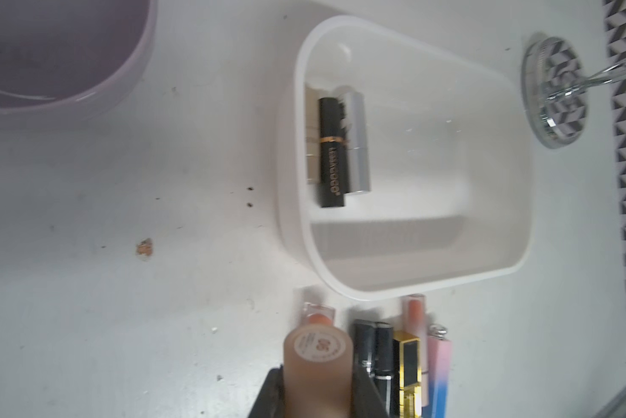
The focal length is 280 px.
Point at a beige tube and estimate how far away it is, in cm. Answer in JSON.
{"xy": [316, 344], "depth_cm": 8.5}
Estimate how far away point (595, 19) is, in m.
0.524
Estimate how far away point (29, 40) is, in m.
0.155
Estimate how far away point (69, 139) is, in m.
0.167
